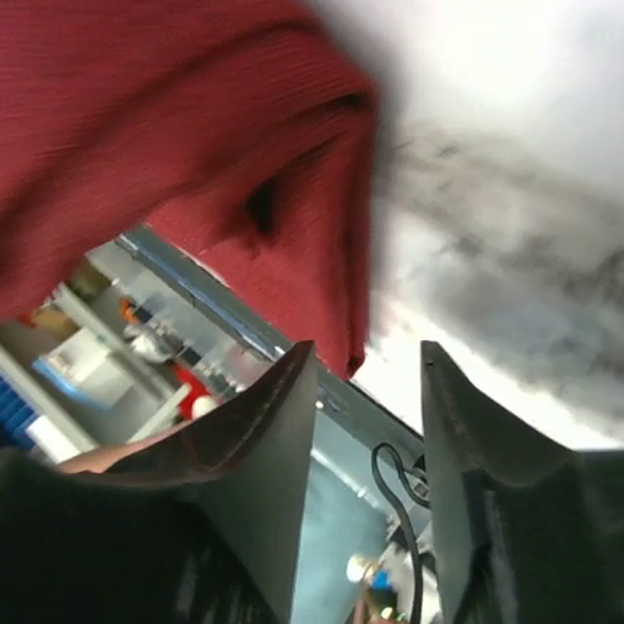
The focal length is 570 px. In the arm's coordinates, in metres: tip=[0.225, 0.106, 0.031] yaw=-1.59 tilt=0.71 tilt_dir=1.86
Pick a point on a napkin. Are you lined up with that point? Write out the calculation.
Napkin: pixel (142, 89)
Where the gripper would land if lowered vertically: (415, 299)
Offset right in the image: about -0.030 m
Offset up in the image: about 0.080 m
Image right, in the arm's axes = (cos(yaw), sin(yaw)) = (cos(-1.59), sin(-1.59)) = (-0.019, -1.000)
Image up, in the arm's axes = (-sin(yaw), cos(yaw)) = (1.000, -0.019)
Move = offset right * image right + offset up * image up = -0.030 * (-0.019, -1.000) + 0.080 * (1.000, -0.019) = (0.081, 0.028) m
Goal = tip + move = (0.225, 0.106) + (0.081, 0.028) = (0.306, 0.134) m
Distance to move = sqrt(0.081^2 + 0.028^2) = 0.086 m
Lined up (within 0.02 m)? 0.086 >= 0.02, so no
